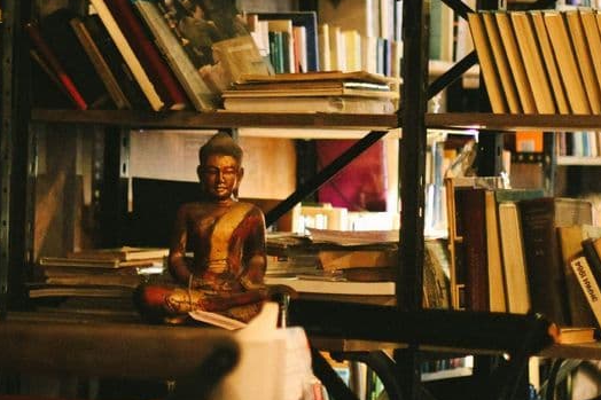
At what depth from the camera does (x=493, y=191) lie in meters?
3.31

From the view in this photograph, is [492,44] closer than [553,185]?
Yes

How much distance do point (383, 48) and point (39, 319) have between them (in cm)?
182

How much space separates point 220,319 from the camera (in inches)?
119

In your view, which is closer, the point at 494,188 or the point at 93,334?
the point at 93,334

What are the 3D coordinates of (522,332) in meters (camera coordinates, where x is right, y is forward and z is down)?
(0.34, 2.59, 0.20)

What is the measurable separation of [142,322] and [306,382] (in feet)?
3.76

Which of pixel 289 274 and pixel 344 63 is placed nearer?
pixel 289 274

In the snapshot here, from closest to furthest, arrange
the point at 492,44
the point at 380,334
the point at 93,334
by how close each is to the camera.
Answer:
the point at 93,334 → the point at 380,334 → the point at 492,44

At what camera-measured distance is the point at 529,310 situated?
10.8 ft

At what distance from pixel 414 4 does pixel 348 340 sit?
0.68 m

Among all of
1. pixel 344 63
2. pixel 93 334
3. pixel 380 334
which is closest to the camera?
pixel 93 334

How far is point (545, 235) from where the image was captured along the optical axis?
328 cm

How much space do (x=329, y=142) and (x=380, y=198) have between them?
0.23m

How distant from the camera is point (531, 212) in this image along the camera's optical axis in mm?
3302

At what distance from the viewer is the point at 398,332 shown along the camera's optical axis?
277cm

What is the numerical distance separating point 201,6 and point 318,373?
3.57 ft

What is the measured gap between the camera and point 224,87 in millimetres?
3523

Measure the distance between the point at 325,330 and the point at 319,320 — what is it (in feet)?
0.08

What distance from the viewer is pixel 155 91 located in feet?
11.5

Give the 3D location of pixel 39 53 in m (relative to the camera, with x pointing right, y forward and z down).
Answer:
(-0.56, 3.63, -0.32)

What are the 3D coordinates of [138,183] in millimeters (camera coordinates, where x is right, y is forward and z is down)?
(-375, 3901, -37)

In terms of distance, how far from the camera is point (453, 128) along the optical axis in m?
3.33
